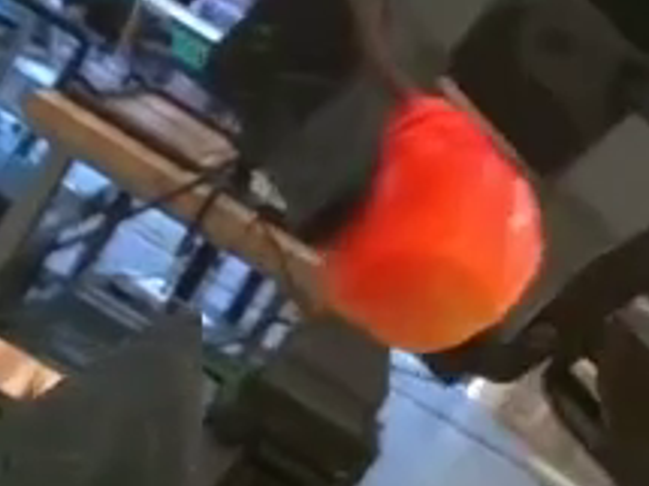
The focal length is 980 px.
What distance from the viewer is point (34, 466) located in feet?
0.225

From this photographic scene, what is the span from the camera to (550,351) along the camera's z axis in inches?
8.17

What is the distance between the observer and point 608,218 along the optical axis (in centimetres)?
18.5

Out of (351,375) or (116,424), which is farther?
(351,375)

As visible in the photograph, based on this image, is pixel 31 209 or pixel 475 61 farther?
pixel 31 209

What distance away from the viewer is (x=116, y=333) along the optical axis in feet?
8.637

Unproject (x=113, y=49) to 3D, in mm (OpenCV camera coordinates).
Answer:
(-737, -676, 3380)

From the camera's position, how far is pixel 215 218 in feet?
5.872

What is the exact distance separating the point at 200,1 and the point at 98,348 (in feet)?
7.736

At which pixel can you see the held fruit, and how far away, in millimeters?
(421, 221), 120 millimeters

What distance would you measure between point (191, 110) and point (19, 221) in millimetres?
712

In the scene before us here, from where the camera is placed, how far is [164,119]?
86.25 inches

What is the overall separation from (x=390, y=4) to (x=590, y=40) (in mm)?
63

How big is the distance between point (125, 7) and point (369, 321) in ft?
11.484

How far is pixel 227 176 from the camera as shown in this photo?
1.912 m

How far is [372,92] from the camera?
0.146 meters

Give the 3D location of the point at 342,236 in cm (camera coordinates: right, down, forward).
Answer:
(0.2, -0.1, 12.8)
